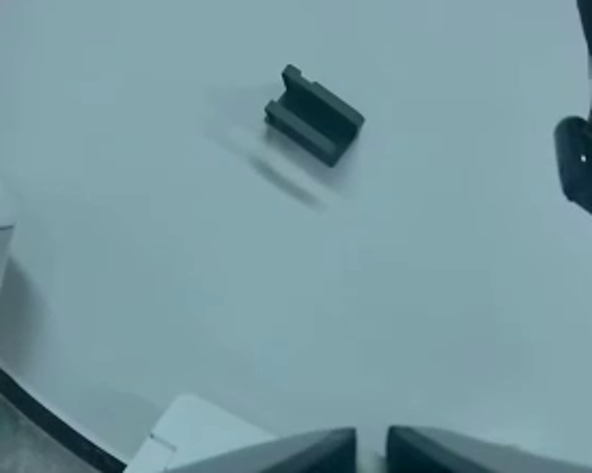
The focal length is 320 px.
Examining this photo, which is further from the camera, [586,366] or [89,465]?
[89,465]

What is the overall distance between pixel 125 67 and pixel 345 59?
1.623 feet

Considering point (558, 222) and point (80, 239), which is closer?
point (558, 222)

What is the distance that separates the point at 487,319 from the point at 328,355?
385 mm

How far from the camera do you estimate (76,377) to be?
74.7cm

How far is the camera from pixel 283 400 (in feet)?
2.317

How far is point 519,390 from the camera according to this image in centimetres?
64.8

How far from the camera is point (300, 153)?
0.676m

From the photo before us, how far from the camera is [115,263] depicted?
0.722m

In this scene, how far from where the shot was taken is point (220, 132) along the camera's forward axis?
27.11 inches

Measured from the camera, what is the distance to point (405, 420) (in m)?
0.683

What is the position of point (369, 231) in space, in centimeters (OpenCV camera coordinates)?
(15.3, -1.3, 67.0)

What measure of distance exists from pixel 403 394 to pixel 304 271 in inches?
14.89

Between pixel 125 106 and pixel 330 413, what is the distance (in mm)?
849

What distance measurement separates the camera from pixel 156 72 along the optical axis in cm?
69.4

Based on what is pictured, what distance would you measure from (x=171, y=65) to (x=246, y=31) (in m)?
0.180

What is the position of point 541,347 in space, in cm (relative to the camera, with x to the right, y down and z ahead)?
(61.2, 27.6, 63.7)

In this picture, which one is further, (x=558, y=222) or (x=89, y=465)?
(x=89, y=465)

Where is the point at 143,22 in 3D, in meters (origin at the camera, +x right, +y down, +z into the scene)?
(-0.371, -0.499, 0.691)

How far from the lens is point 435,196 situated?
2.136 feet

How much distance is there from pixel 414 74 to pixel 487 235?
39.6 cm
